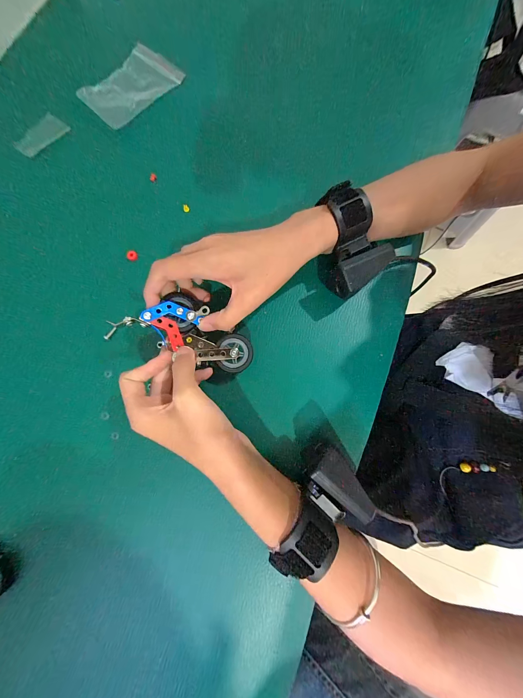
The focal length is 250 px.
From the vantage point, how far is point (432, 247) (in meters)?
0.34

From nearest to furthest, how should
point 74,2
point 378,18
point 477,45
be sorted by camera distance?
point 74,2 → point 378,18 → point 477,45

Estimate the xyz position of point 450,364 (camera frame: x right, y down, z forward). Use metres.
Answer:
(0.237, 0.019, 0.317)

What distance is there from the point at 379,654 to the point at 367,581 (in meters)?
0.05

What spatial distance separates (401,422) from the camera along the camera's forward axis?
33.8 cm

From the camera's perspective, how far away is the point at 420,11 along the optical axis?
517 mm

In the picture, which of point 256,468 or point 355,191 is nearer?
point 256,468

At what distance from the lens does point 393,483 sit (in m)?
0.32

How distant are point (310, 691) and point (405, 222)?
0.61 meters

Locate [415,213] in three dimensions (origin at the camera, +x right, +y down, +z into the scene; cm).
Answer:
(15.4, -13.6, 25.4)

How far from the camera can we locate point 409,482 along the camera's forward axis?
1.042ft

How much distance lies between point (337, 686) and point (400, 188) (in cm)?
64.0

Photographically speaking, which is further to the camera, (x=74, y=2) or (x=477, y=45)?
(x=477, y=45)

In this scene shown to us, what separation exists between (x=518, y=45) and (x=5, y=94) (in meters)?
1.01

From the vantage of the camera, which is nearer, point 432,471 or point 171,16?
point 432,471

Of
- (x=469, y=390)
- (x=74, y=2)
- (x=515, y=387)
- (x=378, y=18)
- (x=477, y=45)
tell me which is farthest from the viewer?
(x=477, y=45)

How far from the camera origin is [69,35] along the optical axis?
36.5 centimetres

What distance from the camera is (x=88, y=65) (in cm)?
38.0

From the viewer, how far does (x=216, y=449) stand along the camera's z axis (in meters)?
0.18

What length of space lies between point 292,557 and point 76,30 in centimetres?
69.8

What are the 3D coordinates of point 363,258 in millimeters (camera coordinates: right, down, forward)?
(97, -86, 241)

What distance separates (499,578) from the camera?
44.9cm

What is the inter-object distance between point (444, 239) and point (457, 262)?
0.04 metres
